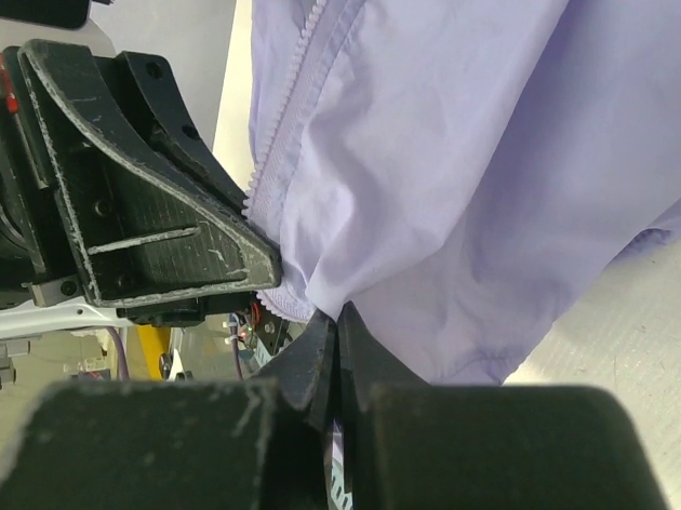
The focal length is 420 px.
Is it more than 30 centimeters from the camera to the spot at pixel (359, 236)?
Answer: Nope.
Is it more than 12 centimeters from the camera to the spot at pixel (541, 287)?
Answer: Yep.
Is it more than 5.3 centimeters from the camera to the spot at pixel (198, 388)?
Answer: Nope.
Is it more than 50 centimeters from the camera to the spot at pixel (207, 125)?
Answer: Yep.
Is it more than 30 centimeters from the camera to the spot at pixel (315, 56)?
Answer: Nope.
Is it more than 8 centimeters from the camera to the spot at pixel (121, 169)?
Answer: Yep.
